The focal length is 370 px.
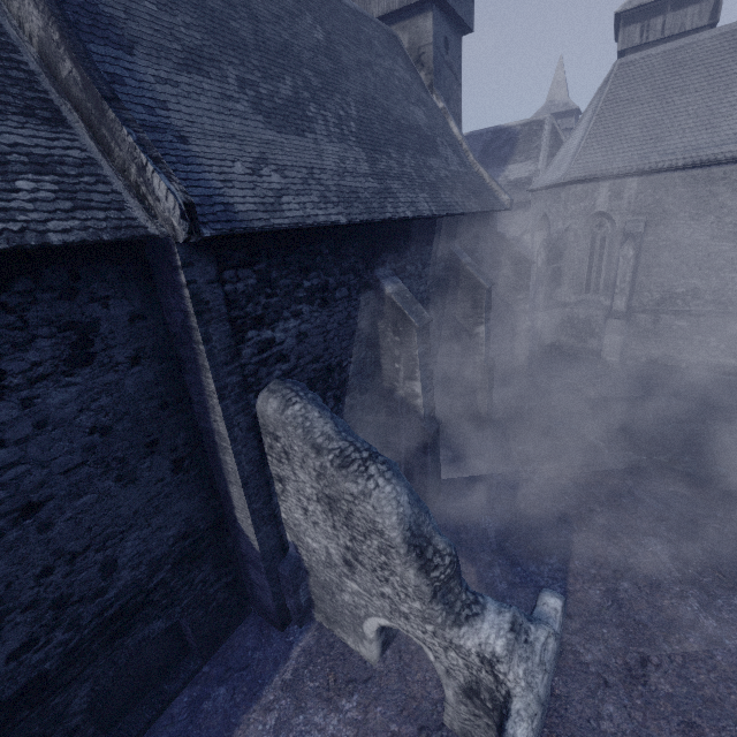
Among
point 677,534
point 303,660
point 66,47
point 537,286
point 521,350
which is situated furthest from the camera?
point 537,286

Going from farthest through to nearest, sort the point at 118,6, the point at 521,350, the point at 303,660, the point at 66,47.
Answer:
the point at 521,350 > the point at 303,660 > the point at 118,6 > the point at 66,47

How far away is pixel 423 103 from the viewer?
1272 cm

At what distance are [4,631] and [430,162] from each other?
500 inches

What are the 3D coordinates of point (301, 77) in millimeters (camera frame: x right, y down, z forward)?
(-1394, -6017, 7625)

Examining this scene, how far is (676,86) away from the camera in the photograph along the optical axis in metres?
14.1

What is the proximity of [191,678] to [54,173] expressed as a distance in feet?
25.2

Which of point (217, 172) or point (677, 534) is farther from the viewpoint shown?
point (677, 534)

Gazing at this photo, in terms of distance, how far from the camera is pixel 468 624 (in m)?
4.73

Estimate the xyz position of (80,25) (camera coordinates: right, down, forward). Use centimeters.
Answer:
(-348, -414, 445)

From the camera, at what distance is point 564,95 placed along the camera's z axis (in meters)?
36.7

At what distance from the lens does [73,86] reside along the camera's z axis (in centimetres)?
429

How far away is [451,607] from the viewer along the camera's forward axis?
4895 mm

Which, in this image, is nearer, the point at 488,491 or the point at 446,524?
the point at 446,524

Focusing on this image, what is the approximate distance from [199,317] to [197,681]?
20.2 ft

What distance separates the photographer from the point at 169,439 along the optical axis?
5305 millimetres

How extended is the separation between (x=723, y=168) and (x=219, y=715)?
20.2 meters

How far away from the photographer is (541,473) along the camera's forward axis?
400 inches

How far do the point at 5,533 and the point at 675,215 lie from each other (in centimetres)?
1980

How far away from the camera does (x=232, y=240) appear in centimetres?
494

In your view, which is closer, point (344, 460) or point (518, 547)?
point (344, 460)

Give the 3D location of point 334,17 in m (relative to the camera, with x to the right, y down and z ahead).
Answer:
(-0.93, -9.60, 10.09)

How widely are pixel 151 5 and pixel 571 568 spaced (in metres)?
12.1
